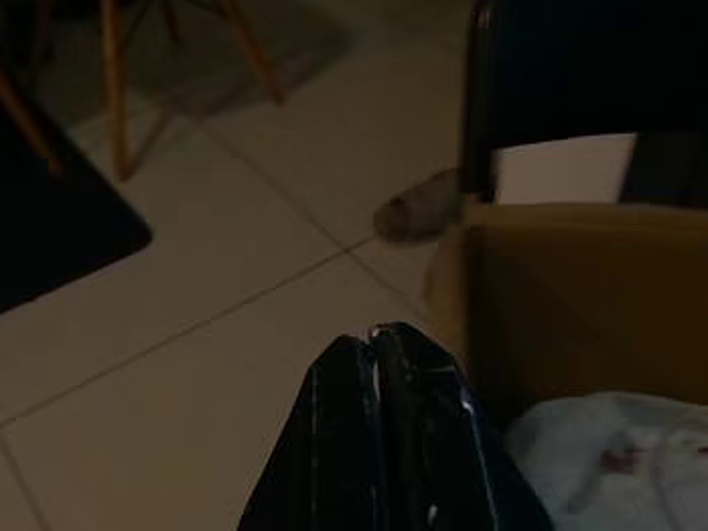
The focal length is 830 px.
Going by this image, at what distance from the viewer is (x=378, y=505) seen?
0.073 metres

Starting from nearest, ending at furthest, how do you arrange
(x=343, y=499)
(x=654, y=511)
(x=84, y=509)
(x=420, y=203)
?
(x=343, y=499) < (x=654, y=511) < (x=84, y=509) < (x=420, y=203)

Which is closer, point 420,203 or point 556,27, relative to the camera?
point 556,27

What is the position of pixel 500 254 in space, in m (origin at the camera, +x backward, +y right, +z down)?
(-0.416, 0.072, -0.006)

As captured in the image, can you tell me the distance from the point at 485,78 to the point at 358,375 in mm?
413

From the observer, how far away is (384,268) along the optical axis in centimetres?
116.2

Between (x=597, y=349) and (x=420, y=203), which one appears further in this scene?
(x=420, y=203)

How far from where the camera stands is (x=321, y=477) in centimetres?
7.5

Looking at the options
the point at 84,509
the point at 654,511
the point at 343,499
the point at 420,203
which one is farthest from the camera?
the point at 420,203

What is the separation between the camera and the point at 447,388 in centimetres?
8.2

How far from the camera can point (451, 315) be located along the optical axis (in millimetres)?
366

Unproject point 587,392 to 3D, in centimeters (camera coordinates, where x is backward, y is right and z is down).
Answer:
(-47.7, 13.1, 7.1)

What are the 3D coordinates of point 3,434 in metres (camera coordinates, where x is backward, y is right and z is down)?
(-0.975, -0.420, 0.203)

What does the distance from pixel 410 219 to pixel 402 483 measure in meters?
1.129

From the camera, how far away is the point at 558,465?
439 mm

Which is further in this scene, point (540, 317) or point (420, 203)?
point (420, 203)

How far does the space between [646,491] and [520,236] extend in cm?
15.0

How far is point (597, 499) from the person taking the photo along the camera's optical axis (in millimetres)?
431

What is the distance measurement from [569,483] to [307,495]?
15.29 inches

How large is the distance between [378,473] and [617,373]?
0.417 meters

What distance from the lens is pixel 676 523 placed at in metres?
0.421

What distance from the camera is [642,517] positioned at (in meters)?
0.425

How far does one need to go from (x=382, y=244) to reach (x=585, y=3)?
0.758m
